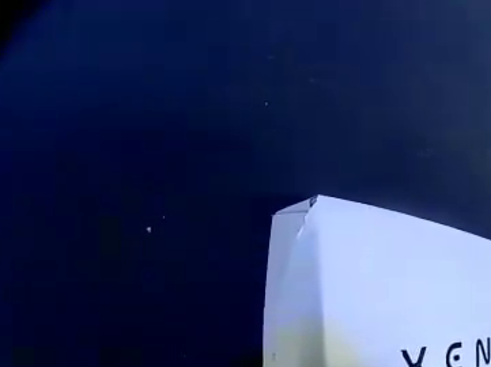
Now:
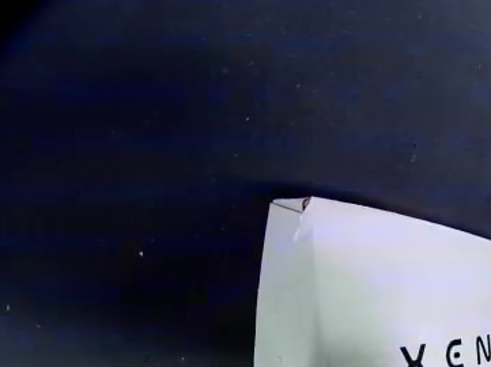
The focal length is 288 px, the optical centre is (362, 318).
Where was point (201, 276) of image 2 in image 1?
[206, 282]
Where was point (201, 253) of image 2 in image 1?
[207, 256]
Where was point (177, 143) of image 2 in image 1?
[185, 142]
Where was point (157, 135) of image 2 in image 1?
[165, 133]
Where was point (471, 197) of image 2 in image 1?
[472, 203]
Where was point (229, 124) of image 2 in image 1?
[237, 125]
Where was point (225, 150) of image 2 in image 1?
[233, 150]
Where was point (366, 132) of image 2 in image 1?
[369, 138]
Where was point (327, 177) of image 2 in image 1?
[334, 185]
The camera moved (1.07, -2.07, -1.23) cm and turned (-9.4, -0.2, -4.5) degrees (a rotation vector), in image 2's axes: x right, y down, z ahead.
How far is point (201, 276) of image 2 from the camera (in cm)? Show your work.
Match in image 1: (206, 282)
Lens distortion: too large to triangulate
Depth by eye ≈ 12.7 cm
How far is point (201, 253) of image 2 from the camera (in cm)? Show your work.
Match in image 1: (207, 256)
Lens distortion: too large to triangulate
Depth by eye ≈ 12.2 cm
